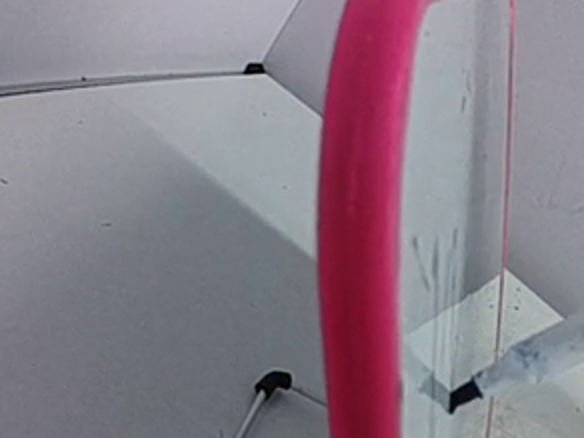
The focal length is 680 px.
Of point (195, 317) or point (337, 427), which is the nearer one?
point (337, 427)

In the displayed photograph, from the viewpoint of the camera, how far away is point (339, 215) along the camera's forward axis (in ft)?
0.161

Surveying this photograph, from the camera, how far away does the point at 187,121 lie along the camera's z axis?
2.136ft

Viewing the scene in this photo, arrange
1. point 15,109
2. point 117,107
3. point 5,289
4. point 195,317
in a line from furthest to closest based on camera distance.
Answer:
point 117,107, point 15,109, point 195,317, point 5,289

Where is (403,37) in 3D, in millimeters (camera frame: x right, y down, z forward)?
(8, -14, 50)

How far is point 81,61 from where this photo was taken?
63.4 centimetres

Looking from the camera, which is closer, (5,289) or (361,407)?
(361,407)

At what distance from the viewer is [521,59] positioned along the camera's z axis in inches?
28.90

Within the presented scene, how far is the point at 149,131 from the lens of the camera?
1.965ft

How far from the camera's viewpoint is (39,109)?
1.787 ft

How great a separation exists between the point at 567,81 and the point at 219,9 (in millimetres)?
398

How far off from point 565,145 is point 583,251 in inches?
4.94

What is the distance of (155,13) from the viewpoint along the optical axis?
2.196 ft

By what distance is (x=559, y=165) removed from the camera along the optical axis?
734mm

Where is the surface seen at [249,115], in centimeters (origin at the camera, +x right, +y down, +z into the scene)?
(-4.8, -11.3, 73.6)

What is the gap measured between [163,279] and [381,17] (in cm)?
41.2

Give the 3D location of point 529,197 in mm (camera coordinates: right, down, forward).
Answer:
(274, -29, 759)

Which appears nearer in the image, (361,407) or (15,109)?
(361,407)

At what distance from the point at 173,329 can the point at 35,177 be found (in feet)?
0.520

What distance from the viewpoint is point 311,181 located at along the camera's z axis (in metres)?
0.681

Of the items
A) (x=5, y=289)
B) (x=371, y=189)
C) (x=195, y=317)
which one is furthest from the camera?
(x=195, y=317)

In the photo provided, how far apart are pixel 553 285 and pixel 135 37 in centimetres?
54.6

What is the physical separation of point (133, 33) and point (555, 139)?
47.1 cm
